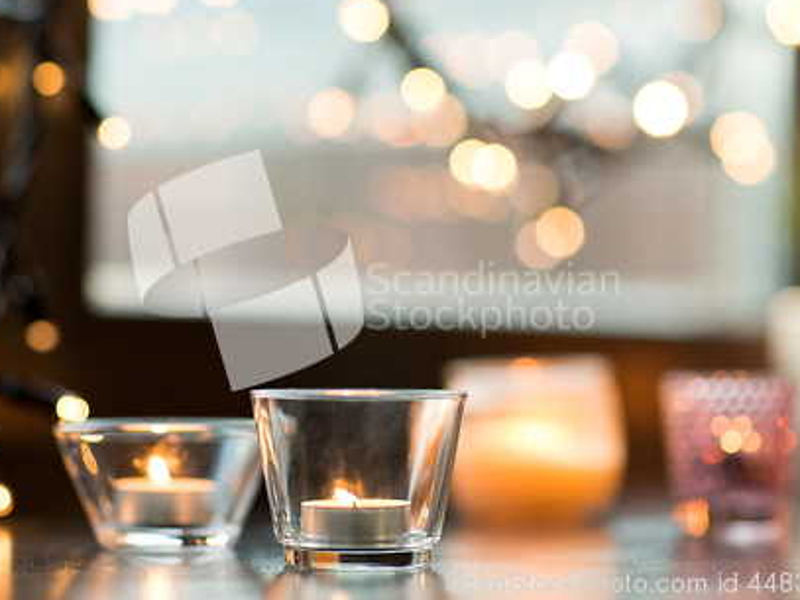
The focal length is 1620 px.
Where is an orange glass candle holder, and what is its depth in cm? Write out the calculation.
Position in the image: (537, 439)
Opposite edges: (482, 524), (596, 355)
Apparent size = √((596 - 482)² + (524 - 355)²) = 204 px
Real size ≈ 9.5 cm
Depth = focal length · real size / apparent size = 1620 · 9.5 / 204 = 75.4 cm
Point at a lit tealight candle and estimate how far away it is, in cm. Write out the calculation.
Position in the image: (354, 520)
Opposite edges: (301, 518), (409, 520)
Apparent size = √((409 - 301)² + (520 - 518)²) = 108 px
Real size ≈ 3.8 cm
Depth = focal length · real size / apparent size = 1620 · 3.8 / 108 = 57.0 cm
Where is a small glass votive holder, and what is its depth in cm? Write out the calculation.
Position in the image: (358, 473)
Opposite edges: (264, 469), (451, 475)
Apparent size = √((451 - 264)² + (475 - 469)²) = 187 px
Real size ≈ 6.5 cm
Depth = focal length · real size / apparent size = 1620 · 6.5 / 187 = 56.3 cm
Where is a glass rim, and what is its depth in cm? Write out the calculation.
Position in the image: (356, 394)
Opposite edges: (252, 394), (464, 394)
Apparent size = 464 - 252 = 212 px
Real size ≈ 7.4 cm
Depth = focal length · real size / apparent size = 1620 · 7.4 / 212 = 56.5 cm
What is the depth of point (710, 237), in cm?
106.4
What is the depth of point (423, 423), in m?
0.571
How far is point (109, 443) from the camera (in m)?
0.611
